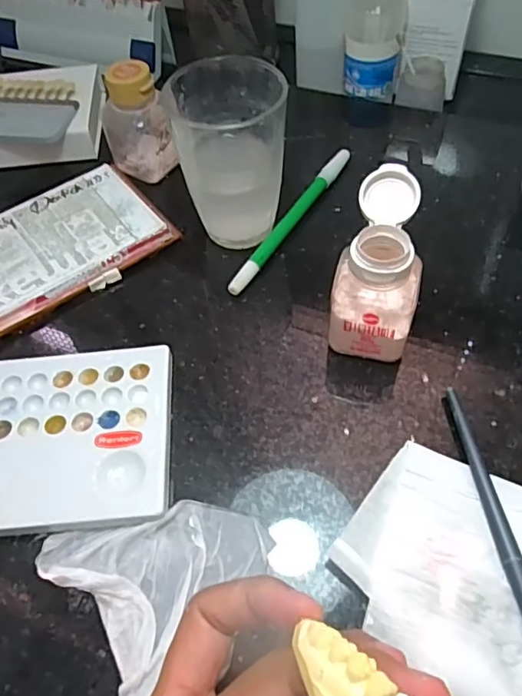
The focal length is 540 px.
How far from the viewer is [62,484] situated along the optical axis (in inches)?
10.02

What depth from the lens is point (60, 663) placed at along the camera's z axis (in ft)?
0.73

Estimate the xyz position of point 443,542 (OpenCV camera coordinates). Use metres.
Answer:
(0.079, 0.084, 0.235)

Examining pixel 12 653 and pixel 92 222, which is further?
pixel 92 222

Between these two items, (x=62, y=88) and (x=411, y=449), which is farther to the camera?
(x=62, y=88)

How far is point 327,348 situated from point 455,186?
16.1cm

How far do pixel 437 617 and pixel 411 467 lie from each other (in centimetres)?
6.3

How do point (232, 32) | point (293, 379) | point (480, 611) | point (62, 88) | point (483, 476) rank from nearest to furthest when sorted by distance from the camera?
1. point (480, 611)
2. point (483, 476)
3. point (293, 379)
4. point (62, 88)
5. point (232, 32)

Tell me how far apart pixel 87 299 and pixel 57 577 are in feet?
0.54

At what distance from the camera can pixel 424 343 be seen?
0.30 metres

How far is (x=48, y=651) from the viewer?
22.5 centimetres

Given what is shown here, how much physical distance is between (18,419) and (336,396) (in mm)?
163

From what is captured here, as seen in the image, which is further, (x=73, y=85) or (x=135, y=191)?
(x=73, y=85)

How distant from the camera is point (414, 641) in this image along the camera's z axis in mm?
210

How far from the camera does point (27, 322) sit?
0.32m

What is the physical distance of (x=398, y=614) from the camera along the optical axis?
8.50 inches

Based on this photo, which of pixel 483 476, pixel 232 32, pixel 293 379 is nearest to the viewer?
pixel 483 476

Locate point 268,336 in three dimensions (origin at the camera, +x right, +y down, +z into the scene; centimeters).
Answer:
(0.4, -0.6, 30.9)

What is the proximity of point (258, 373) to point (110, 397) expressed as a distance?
0.08 metres

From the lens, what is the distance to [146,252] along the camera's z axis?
343 mm

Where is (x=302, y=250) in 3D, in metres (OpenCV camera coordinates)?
(0.026, -0.062, 0.346)

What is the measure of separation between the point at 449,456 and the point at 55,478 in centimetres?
18.8

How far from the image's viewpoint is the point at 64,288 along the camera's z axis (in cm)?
32.6
